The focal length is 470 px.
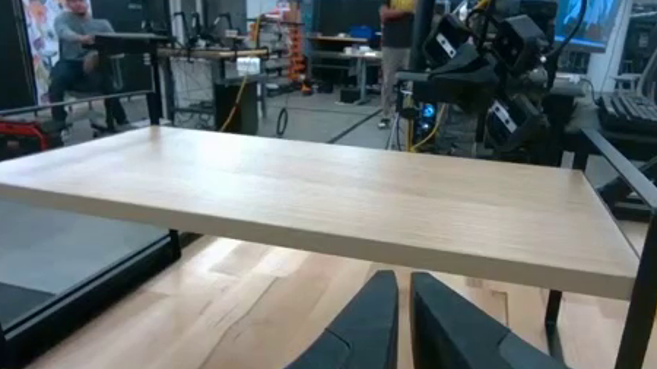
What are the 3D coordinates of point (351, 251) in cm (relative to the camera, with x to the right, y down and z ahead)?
(1.2, 3.4, 23.7)

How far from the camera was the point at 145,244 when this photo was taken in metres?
0.443

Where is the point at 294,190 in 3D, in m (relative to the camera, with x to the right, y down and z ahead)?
(-0.021, 0.004, 0.307)

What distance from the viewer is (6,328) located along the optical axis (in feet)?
1.053

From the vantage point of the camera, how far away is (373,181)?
0.326m

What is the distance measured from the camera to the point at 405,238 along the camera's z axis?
0.784 feet

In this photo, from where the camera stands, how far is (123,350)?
31.5 centimetres

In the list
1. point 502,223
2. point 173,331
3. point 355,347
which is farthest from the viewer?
point 173,331

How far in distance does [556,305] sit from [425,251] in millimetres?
188

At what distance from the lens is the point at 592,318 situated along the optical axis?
1.118ft

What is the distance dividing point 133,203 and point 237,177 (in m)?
0.073

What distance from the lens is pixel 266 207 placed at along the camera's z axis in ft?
0.909

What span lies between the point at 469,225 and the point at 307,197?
0.326 feet

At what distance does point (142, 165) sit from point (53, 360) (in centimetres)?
14.2

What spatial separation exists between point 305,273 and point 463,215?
170 mm

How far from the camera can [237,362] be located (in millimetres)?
305

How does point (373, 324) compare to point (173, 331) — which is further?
point (173, 331)

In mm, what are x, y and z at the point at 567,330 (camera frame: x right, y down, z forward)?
(175, 107, 329)

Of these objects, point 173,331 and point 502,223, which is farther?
point 173,331

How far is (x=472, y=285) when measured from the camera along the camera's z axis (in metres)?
0.383

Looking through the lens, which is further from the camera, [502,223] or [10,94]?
[10,94]

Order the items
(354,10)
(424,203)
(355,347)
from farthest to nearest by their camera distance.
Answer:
(354,10), (424,203), (355,347)
